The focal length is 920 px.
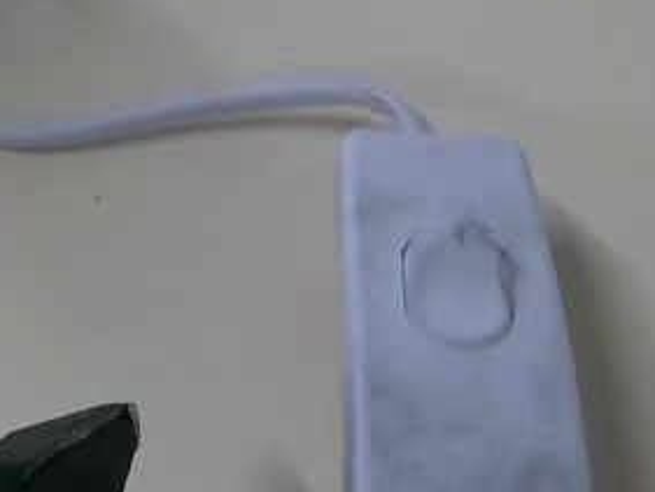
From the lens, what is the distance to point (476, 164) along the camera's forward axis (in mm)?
125

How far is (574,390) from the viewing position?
0.104 meters

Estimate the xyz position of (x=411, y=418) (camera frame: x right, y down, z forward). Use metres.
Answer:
(0.009, 0.019, 0.102)

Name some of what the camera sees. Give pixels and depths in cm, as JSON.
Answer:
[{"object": "switch", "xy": [462, 339], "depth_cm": 10.7}]

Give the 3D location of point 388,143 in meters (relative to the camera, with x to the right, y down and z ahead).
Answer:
(0.008, -0.014, 0.128)

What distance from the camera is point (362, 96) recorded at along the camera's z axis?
165 mm

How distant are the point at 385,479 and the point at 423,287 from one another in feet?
0.081

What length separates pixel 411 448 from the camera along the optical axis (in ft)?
0.327

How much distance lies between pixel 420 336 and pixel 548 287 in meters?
0.017

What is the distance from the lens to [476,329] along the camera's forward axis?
4.23 inches

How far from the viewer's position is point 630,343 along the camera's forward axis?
13.1 cm

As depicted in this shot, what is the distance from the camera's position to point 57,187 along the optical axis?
181 mm

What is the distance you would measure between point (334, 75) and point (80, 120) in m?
0.053

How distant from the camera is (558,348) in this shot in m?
0.106
